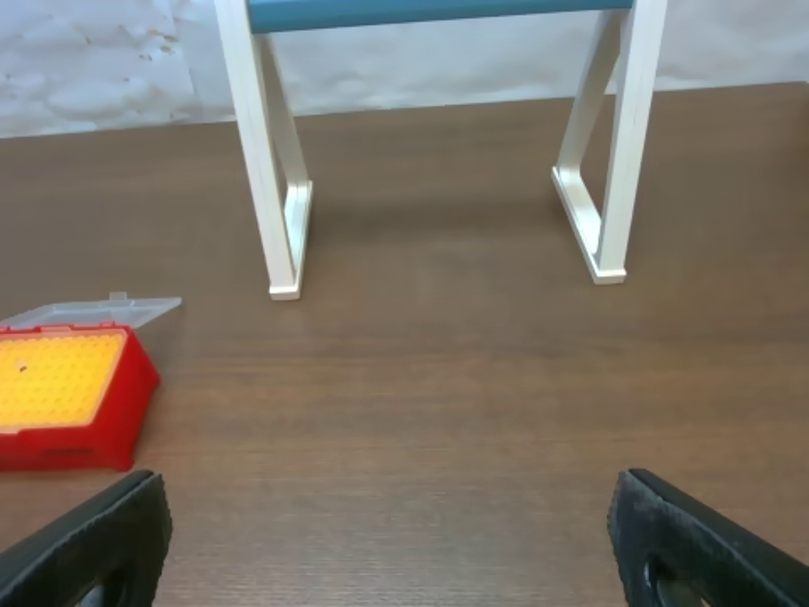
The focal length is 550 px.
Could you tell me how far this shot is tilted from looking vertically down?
44°.
